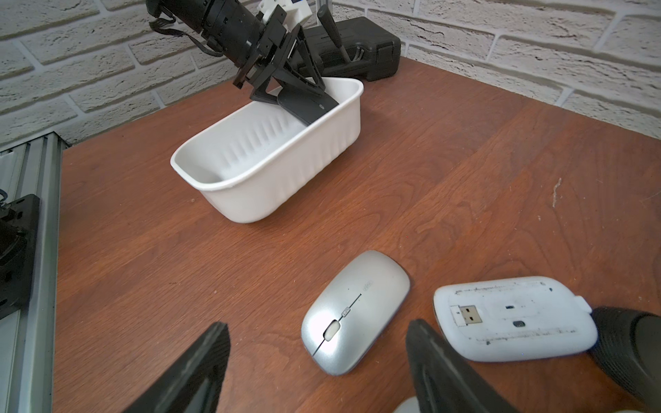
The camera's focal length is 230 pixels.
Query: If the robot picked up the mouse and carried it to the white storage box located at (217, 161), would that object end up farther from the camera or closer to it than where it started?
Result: Farther
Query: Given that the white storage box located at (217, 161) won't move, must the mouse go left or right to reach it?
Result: Left
